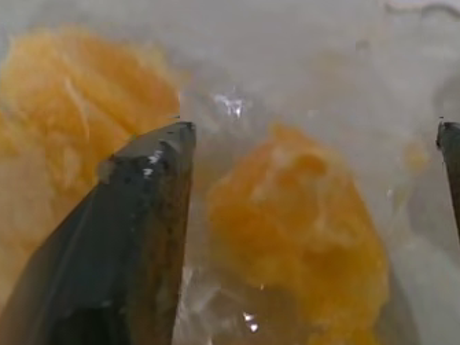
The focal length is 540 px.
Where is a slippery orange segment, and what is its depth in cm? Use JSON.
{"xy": [290, 220], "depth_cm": 11.7}
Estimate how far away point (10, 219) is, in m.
0.104
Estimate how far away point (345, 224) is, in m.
0.120
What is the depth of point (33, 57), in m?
0.116
